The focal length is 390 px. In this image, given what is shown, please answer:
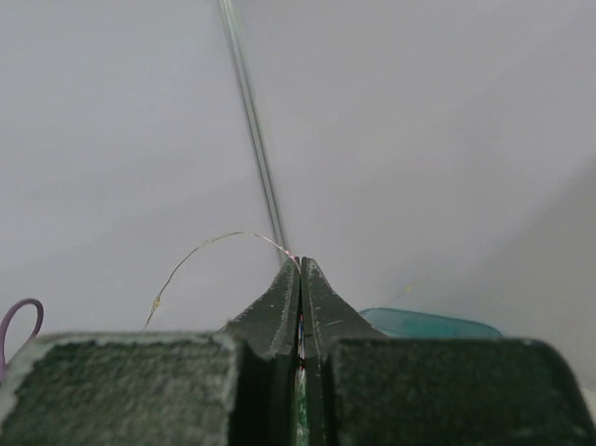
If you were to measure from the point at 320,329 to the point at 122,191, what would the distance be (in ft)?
3.04

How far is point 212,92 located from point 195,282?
0.52 m

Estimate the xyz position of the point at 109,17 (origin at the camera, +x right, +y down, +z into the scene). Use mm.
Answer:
(-418, -458, 861)

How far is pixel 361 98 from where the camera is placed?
87.3 centimetres

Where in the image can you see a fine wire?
(204, 244)

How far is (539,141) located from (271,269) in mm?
822

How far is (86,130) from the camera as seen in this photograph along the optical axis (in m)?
0.84

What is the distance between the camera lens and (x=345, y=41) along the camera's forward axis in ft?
2.78

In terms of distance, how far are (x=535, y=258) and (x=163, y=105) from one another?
896mm

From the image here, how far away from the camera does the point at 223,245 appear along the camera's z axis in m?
1.11

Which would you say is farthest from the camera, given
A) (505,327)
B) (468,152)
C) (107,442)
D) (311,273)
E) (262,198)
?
(262,198)

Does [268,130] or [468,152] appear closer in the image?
[468,152]

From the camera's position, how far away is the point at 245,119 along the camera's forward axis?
1.13m

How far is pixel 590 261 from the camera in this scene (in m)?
0.68

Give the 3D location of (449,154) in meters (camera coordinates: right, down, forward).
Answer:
(0.306, -0.139, 0.779)

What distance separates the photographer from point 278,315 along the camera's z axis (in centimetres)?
9.0

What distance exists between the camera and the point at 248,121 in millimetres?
1137

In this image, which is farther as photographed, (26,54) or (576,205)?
(26,54)
